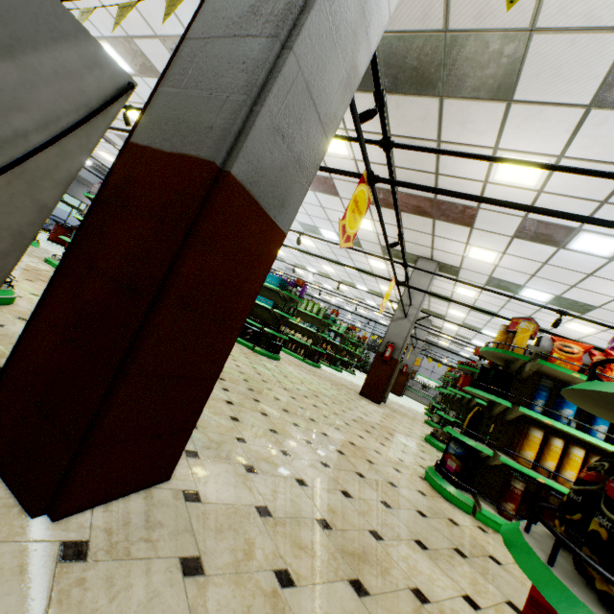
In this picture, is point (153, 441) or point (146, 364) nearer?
point (146, 364)

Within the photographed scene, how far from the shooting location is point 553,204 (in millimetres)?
5492

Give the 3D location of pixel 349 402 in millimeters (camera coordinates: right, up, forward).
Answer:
(1044, -2333, 7504)

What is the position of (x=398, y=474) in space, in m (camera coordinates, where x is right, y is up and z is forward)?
(1.11, -2.02, 3.71)

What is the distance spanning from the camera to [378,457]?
404 cm

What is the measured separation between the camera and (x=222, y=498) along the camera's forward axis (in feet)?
5.84

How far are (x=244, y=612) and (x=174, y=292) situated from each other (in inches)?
50.3

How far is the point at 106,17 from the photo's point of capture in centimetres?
596

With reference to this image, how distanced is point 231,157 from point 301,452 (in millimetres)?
2680

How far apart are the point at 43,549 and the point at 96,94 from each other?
1631mm

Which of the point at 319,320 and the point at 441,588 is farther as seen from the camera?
the point at 319,320

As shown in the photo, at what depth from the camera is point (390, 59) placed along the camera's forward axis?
4.25m

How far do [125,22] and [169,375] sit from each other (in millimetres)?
7799

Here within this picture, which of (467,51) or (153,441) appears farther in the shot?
(467,51)

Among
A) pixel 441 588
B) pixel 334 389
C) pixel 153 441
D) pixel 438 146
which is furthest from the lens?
pixel 334 389

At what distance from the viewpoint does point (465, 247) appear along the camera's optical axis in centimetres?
836

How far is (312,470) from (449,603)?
4.08ft

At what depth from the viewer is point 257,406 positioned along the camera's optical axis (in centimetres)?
382

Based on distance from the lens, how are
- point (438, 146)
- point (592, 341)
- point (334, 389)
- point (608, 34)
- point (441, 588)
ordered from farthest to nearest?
point (592, 341) > point (334, 389) > point (438, 146) > point (608, 34) > point (441, 588)

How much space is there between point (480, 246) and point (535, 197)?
2498 millimetres

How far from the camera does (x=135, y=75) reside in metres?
7.43

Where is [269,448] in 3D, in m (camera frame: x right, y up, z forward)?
(-0.34, -1.27, 2.75)

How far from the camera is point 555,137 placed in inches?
169
